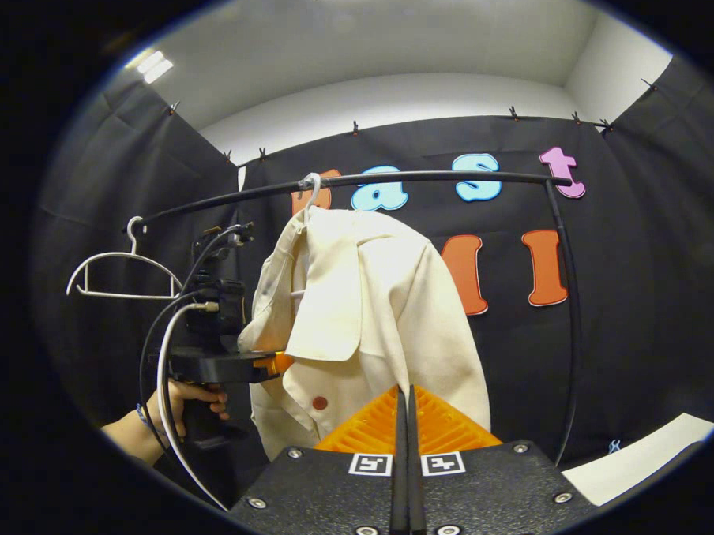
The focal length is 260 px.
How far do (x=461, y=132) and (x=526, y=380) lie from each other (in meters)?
1.37

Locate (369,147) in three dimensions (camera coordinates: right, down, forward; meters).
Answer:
(0.039, -0.704, 1.180)

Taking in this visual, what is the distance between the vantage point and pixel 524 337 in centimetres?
77.6

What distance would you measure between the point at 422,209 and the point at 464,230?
0.21 meters

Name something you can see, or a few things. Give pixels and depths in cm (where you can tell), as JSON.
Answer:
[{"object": "empty white hanger", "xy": [121, 273]}, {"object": "jacket", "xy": [370, 293]}, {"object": "rail", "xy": [449, 177], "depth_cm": 38.6}]

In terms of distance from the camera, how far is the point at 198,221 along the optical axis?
956mm

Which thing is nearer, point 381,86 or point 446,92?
point 446,92

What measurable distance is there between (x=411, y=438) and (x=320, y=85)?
2656 millimetres

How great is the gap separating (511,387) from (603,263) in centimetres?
73.5

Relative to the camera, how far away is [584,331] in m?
0.69

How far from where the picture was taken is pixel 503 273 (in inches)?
33.50

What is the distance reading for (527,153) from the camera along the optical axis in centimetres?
89.8

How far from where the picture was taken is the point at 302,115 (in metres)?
1.64

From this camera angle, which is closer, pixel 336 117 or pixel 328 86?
pixel 336 117

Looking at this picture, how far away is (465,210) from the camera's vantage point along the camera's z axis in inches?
37.44

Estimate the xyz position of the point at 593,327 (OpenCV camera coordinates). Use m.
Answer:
(0.957, 0.291, 0.668)

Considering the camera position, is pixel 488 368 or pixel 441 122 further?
pixel 441 122

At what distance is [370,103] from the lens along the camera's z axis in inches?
58.05
